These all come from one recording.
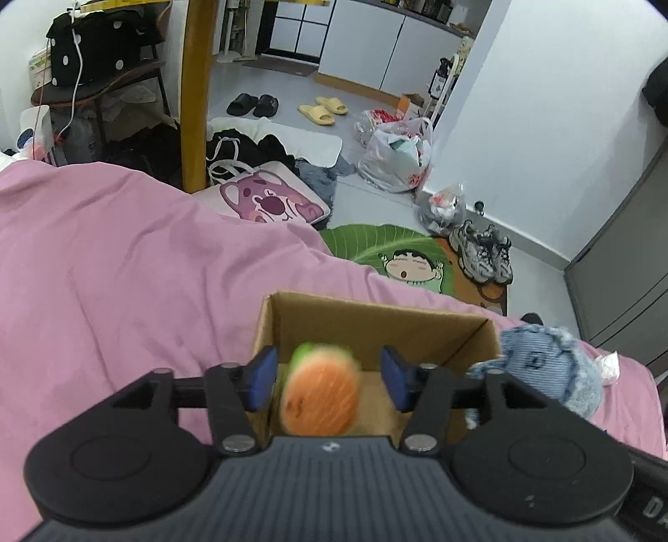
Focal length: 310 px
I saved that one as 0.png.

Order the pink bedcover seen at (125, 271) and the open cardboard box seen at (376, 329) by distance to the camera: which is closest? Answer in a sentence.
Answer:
The open cardboard box is nearer the lens.
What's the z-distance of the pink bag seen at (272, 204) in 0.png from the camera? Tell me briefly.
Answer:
About 904 mm.
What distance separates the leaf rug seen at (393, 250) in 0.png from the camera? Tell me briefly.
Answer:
Maybe 1052 mm.
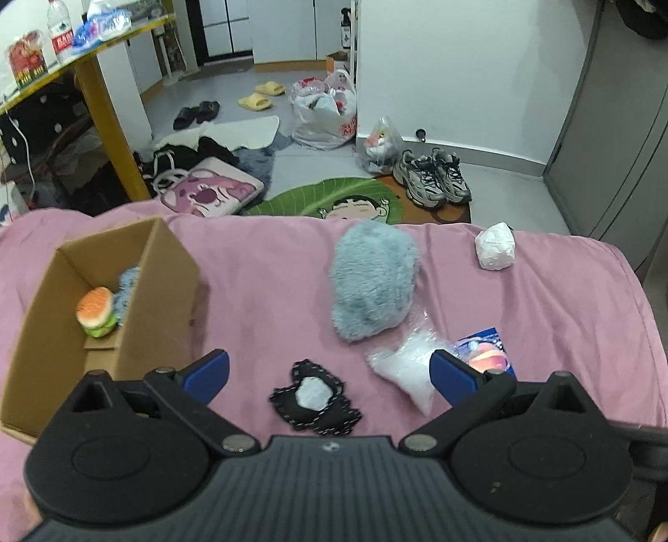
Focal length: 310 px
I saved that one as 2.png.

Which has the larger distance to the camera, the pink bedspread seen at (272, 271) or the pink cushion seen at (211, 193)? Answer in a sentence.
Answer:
The pink cushion is more distant.
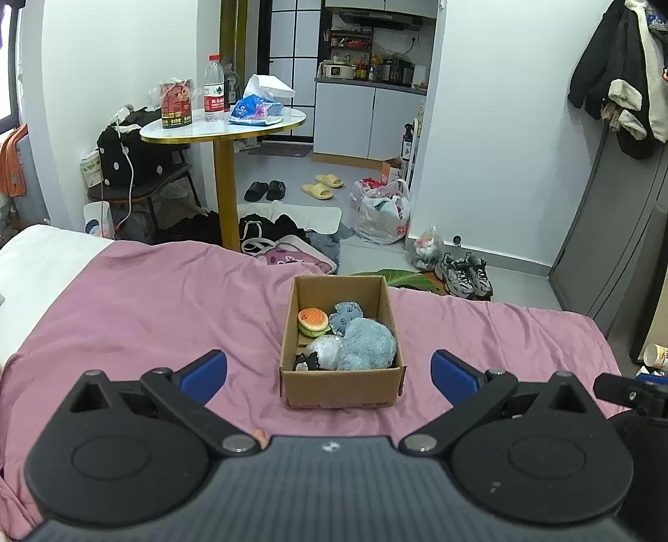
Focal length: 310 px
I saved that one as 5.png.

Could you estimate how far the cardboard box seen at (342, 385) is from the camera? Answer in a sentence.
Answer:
The cardboard box seen at (342, 385) sits about 375 mm away.
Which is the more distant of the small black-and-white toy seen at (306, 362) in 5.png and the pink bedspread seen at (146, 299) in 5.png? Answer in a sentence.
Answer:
I'd go with the pink bedspread.
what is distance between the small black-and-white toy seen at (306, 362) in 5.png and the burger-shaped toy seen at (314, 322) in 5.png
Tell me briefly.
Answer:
Around 94 mm.
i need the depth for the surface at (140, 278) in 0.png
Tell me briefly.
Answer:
Around 260 mm.
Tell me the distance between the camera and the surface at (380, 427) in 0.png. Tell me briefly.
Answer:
Close to 229 mm.
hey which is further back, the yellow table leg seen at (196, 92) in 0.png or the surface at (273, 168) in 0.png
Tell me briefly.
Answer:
Probably the surface at (273, 168) in 0.png.
